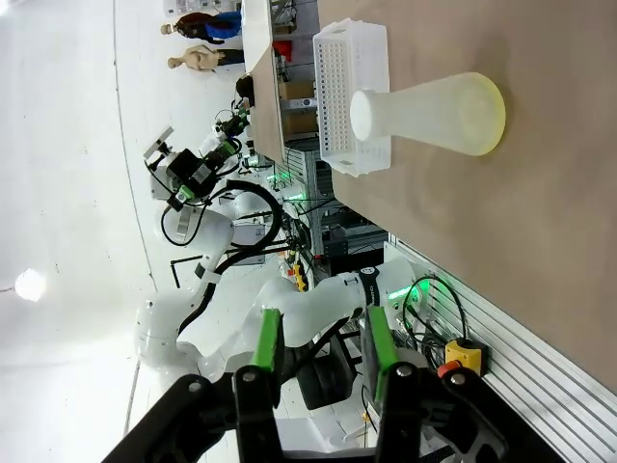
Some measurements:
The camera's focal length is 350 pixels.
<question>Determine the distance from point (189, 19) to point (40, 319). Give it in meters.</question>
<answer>around 4.26 metres</answer>
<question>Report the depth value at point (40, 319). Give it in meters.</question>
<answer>around 3.70 metres</answer>
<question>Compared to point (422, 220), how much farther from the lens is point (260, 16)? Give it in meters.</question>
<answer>around 0.99 metres</answer>
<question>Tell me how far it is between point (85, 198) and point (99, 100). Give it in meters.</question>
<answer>around 1.17 metres</answer>
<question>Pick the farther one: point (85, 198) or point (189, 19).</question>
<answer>point (85, 198)</answer>
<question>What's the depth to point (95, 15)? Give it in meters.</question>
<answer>around 2.93 metres</answer>
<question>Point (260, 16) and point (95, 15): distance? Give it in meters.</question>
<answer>around 2.99 metres</answer>
